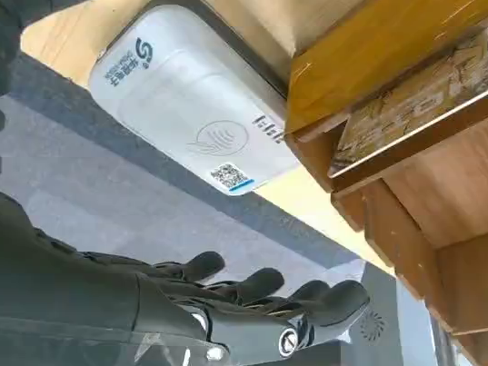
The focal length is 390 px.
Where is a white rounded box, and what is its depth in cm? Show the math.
Position in the image: (193, 104)
Edge pixels: (125, 28), (281, 173)
Apparent size = √((281 − 125)² + (173 − 28)²) = 213 px
Real size ≈ 12.0 cm
Distance from the camera = focal length × real size / apparent size = 390 × 12.0 / 213 = 22.0 cm
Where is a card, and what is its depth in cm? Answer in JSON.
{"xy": [420, 100], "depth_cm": 11.6}
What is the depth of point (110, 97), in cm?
21.5
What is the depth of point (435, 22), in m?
0.14
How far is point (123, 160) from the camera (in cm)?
157.6
